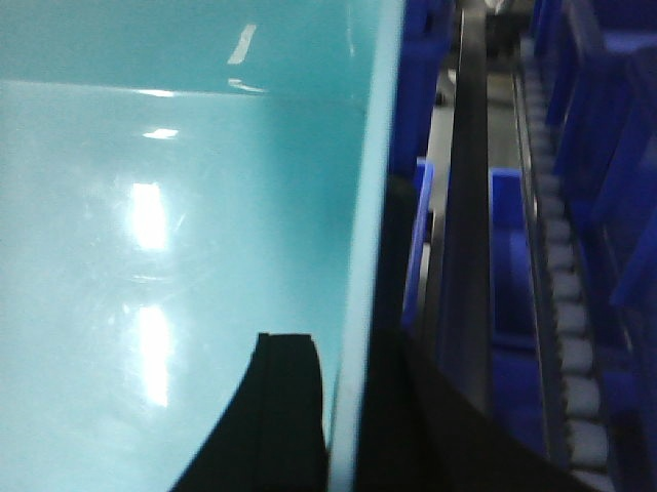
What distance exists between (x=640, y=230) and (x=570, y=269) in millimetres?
78

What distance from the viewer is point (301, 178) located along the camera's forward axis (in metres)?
0.221

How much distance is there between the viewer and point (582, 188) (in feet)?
1.623

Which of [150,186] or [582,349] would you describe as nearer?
[150,186]

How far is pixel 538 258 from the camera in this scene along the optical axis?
18.40 inches

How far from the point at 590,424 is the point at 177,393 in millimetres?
283

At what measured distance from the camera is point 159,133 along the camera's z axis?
0.705 feet

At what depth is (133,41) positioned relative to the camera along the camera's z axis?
0.216 meters

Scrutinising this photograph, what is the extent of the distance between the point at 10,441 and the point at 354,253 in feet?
0.524

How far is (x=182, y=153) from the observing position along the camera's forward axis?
0.214 meters

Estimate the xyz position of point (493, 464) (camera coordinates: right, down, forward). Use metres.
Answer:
(0.022, 0.032, 0.068)

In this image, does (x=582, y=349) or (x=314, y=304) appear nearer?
(x=314, y=304)

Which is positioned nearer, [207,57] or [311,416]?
[311,416]

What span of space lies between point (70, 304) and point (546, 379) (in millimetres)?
325

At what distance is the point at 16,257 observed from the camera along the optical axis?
20.8 centimetres

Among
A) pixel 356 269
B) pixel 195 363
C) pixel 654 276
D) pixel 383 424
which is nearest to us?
pixel 383 424

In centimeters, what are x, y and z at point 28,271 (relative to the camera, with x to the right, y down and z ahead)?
(-12.1, 1.7, 20.7)

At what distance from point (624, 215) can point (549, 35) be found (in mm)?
367

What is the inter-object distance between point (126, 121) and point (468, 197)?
364 mm

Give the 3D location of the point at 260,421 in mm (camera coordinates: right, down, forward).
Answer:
(-11, 30, 80)

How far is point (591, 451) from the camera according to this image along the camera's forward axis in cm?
32.5

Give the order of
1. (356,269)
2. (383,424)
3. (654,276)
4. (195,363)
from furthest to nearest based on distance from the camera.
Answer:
1. (654,276)
2. (195,363)
3. (356,269)
4. (383,424)

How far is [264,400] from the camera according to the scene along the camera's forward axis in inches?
3.36
